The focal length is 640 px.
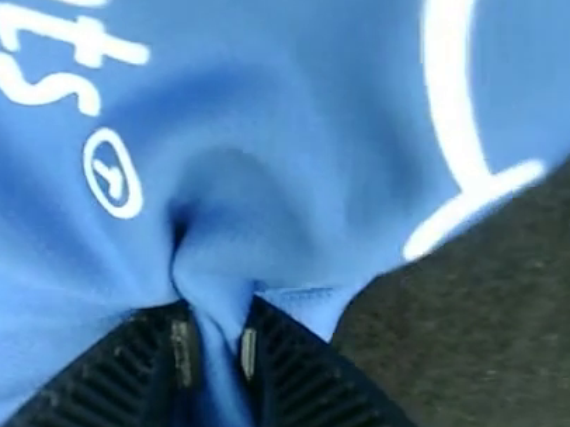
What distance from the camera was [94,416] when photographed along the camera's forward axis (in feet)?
0.30

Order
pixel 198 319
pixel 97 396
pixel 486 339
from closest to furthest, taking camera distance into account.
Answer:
pixel 97 396 → pixel 198 319 → pixel 486 339

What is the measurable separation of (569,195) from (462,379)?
0.188 feet

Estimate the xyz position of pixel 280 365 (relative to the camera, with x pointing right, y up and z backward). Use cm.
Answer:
(-0.1, -2.5, -10.6)

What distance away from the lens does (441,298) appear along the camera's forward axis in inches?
5.48

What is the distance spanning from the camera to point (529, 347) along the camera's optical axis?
153mm

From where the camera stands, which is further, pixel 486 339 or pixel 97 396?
pixel 486 339

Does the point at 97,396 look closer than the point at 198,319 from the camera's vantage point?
Yes

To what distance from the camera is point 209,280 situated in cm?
11.7

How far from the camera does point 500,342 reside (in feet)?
0.49

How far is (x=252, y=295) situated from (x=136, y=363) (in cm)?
2.7

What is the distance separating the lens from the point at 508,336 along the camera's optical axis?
0.491 ft

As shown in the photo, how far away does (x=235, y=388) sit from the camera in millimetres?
122

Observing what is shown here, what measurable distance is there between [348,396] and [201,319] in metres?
0.03

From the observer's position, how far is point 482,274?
0.445 ft

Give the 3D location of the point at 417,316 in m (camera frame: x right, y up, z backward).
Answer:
(0.029, -0.023, -0.142)
